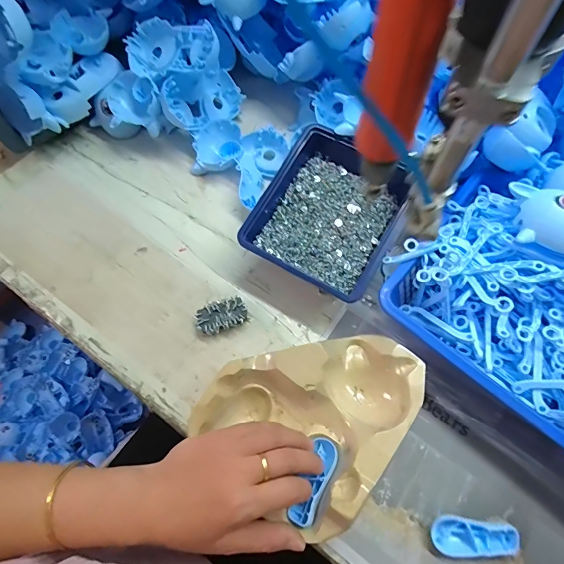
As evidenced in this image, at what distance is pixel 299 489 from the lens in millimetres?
274

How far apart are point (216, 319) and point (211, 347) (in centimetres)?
3.1

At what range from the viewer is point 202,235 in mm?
450

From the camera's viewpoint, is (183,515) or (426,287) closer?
(183,515)

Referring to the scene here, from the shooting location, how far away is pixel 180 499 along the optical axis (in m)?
0.268

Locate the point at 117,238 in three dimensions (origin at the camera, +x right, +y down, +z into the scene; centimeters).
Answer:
(-19.7, -5.2, 43.8)

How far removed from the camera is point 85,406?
936mm

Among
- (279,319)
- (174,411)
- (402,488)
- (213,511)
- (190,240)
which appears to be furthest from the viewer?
(190,240)

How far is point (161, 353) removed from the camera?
0.390 meters

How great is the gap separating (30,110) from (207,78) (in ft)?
0.718

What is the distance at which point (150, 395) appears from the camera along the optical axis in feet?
1.219

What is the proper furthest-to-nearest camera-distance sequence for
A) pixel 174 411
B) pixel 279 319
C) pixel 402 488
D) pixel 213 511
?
1. pixel 279 319
2. pixel 174 411
3. pixel 402 488
4. pixel 213 511

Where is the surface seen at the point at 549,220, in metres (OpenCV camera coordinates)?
(0.222, -0.051, 0.302)

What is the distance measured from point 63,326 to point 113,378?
0.659 m

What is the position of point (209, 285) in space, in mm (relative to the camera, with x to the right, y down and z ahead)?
(-84, 4, 422)

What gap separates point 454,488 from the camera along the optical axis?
33.1 centimetres

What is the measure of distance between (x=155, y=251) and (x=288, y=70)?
0.904 ft

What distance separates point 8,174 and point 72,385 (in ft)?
2.175

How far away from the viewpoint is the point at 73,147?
50.3 centimetres

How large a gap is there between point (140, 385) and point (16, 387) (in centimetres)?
85.3

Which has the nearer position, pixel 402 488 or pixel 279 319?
pixel 402 488

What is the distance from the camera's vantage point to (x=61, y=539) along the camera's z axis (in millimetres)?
266
